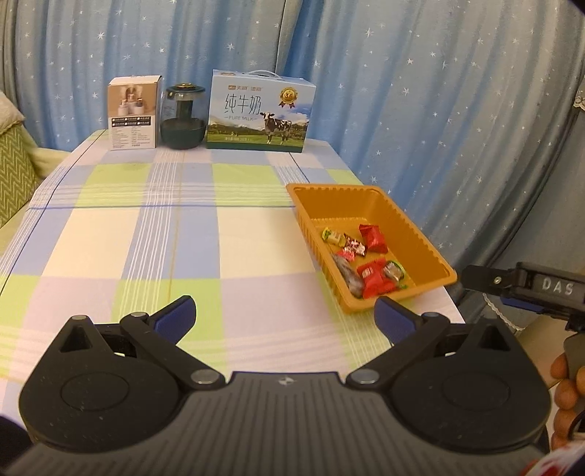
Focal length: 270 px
1. i need the depth for the checked tablecloth at (176, 234)
(in cm)
roughly 42.6 cm
2. i need the depth for the cow at (281, 125)
(in cm)
roughly 70.5 cm
3. i need the depth for the orange plastic tray at (329, 189)
(in cm)
roughly 51.1 cm
4. i need the depth for the white box at (134, 112)
(in cm)
roughly 56.8 cm
5. i need the depth for pixel (421, 330)
(in cm)
roughly 8.1 cm
6. i need the depth for pixel (61, 185)
(in cm)
roughly 45.2 cm
7. Camera-wise, pixel (436, 112) or pixel (259, 323), which is closer?
pixel (259, 323)
8. For pixel (427, 206) and pixel (362, 332), whose distance to the camera is larger?
pixel (427, 206)
